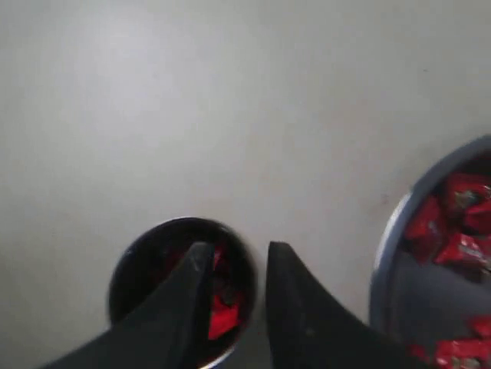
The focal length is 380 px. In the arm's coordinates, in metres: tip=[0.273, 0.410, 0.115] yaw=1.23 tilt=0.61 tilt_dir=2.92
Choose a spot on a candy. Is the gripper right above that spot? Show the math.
Candy: at (224, 317)
Going straight down, the gripper lands at: (250, 268)
Offset right in the picture ≈ -0.013 m
Offset up in the picture ≈ -0.023 m
Picture right, in the arm's axes = (cos(yaw), sin(yaw)) = (cos(1.23), sin(1.23)) = (0.334, 0.942)
Picture up, in the arm's axes = (-sin(yaw), cos(yaw)) = (-0.942, 0.334)
Move = offset right · picture right + offset up · picture up = -0.013 · (0.334, 0.942) + (-0.023) · (-0.942, 0.334) = (0.017, -0.020) m
Target = tip + move = (0.273, 0.410) + (0.017, -0.020) = (0.290, 0.390) m
Distance to move = √(0.017² + (-0.020)²) = 0.026 m
Lined up (within 0.02 m)? 0.026 ≥ 0.02, so no
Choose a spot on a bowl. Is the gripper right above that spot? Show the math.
Bowl: at (383, 254)
Going straight down, the gripper lands at: (250, 268)
Offset right in the picture ≈ 0.071 m
Offset up in the picture ≈ 0.008 m
Picture right, in the arm's axes = (cos(yaw), sin(yaw)) = (cos(1.23), sin(1.23)) = (0.334, 0.942)
Picture up, in the arm's axes = (-sin(yaw), cos(yaw)) = (-0.942, 0.334)
Move = offset right · picture right + offset up · picture up = 0.071 · (0.334, 0.942) + 0.008 · (-0.942, 0.334) = (0.016, 0.070) m
Target = tip + move = (0.273, 0.410) + (0.016, 0.070) = (0.289, 0.480) m
Distance to move = √(0.016² + 0.070²) = 0.072 m
Lined up (within 0.02 m)? 0.072 ≥ 0.02, so no
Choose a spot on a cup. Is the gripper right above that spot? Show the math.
Cup: at (123, 269)
Going straight down, the gripper lands at: (250, 268)
Offset right in the picture ≈ -0.057 m
Offset up in the picture ≈ -0.001 m
Picture right, in the arm's axes = (cos(yaw), sin(yaw)) = (cos(1.23), sin(1.23)) = (0.334, 0.942)
Picture up, in the arm's axes = (-sin(yaw), cos(yaw)) = (-0.942, 0.334)
Move = offset right · picture right + offset up · picture up = -0.057 · (0.334, 0.942) + (-0.001) · (-0.942, 0.334) = (-0.018, -0.054) m
Target = tip + move = (0.273, 0.410) + (-0.018, -0.054) = (0.255, 0.356) m
Distance to move = √((-0.018)² + (-0.054)²) = 0.057 m
Lined up (within 0.02 m)? 0.057 ≥ 0.02, so no
